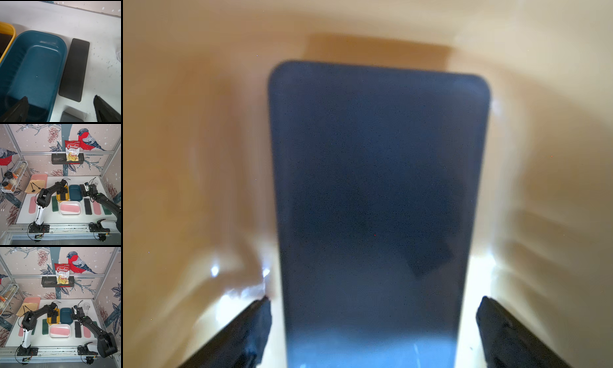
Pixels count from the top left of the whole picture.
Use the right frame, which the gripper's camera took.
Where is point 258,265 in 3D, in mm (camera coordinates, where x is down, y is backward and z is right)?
(35, -102, -49)

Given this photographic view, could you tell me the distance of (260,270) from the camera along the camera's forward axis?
0.337 ft

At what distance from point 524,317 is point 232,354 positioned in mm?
147

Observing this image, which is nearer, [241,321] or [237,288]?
[241,321]

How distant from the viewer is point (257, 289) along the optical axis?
105mm

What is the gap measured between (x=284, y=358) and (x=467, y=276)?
3.94 inches

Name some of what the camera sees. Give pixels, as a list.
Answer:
- black case [377,195]

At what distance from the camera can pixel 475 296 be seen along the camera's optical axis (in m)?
0.12

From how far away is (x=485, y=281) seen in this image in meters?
0.12

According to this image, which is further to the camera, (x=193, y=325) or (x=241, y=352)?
(x=193, y=325)

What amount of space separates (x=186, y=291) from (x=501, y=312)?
0.433ft

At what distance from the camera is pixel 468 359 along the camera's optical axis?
12.8 cm

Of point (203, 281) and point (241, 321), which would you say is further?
point (203, 281)

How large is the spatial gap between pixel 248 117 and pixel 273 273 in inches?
2.54

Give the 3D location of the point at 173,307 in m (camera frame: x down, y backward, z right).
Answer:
(0.051, -0.102, -0.087)

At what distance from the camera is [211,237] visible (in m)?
0.10

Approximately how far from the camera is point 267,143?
9.0 centimetres

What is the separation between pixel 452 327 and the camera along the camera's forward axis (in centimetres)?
11.4
